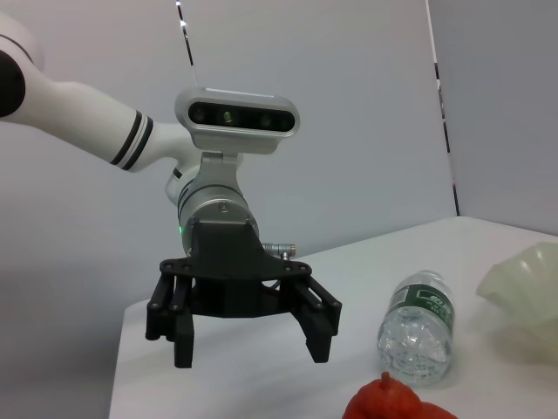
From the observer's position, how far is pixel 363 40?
88.4 centimetres

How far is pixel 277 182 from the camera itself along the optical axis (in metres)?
0.89

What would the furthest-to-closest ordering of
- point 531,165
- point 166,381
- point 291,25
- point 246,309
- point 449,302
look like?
point 291,25, point 531,165, point 166,381, point 449,302, point 246,309

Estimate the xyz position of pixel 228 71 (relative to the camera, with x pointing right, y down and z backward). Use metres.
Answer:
(-0.090, -0.224, -0.849)

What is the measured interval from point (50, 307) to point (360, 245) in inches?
19.95

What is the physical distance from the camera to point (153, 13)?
81.0 centimetres

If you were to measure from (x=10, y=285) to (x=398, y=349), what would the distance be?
64.0cm

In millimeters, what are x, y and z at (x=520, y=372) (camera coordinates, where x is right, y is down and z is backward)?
(188, 129, -425)

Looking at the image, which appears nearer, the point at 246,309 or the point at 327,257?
the point at 246,309

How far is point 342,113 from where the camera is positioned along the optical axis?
0.90 meters

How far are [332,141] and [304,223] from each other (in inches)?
5.80

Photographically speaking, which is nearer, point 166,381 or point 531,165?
point 166,381

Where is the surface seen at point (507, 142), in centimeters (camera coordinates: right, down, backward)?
(32.9, -10.1, -78.6)

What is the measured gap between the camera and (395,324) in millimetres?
435

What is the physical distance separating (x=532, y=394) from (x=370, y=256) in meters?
0.43

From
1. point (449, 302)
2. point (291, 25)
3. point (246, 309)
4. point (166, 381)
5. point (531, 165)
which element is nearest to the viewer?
point (246, 309)

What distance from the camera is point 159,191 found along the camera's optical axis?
2.802ft

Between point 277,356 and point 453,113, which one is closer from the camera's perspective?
point 277,356

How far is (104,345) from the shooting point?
86.3cm

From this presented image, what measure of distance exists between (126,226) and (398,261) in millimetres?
428

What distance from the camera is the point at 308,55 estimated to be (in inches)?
34.25

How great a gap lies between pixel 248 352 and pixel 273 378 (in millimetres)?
73

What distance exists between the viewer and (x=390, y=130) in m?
0.92
